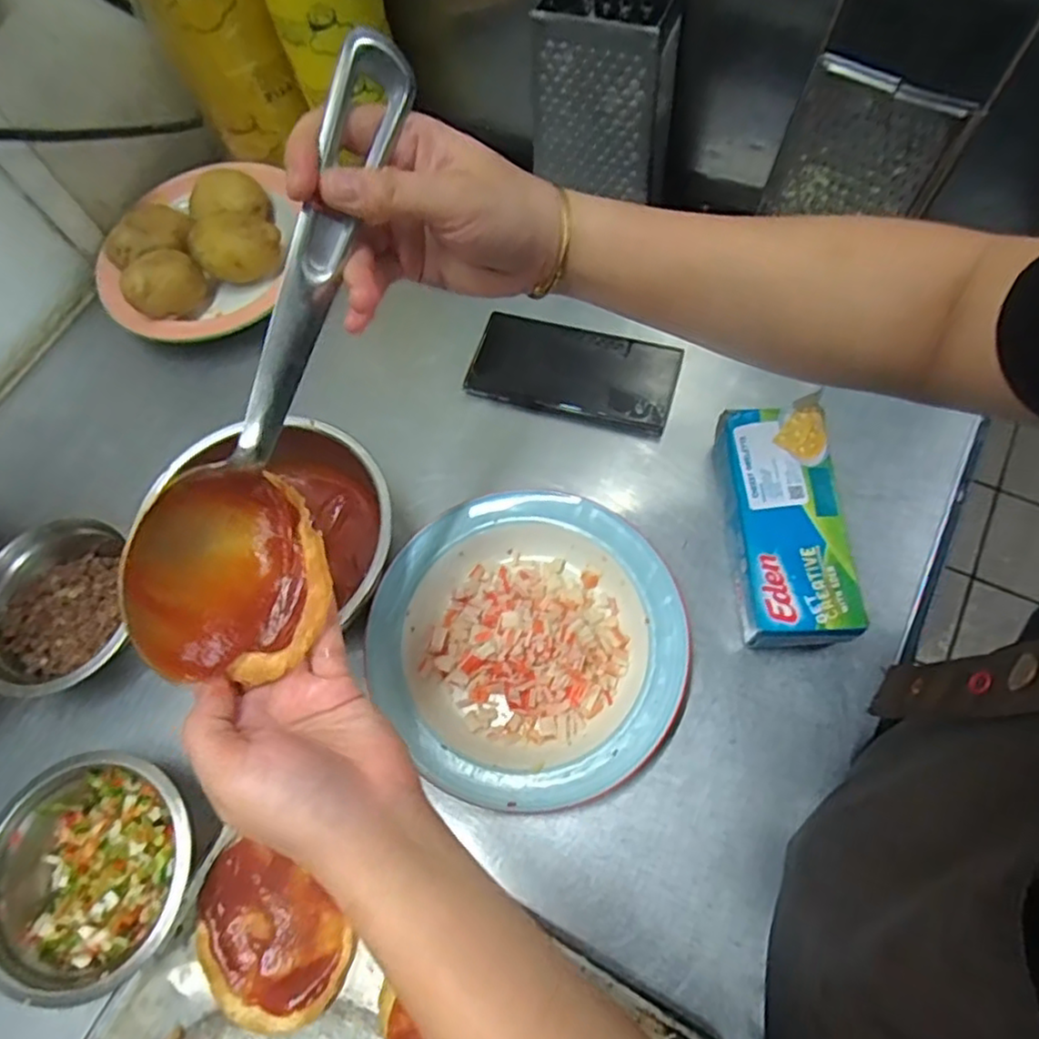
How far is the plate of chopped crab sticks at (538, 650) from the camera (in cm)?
45.9
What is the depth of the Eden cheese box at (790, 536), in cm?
46.6
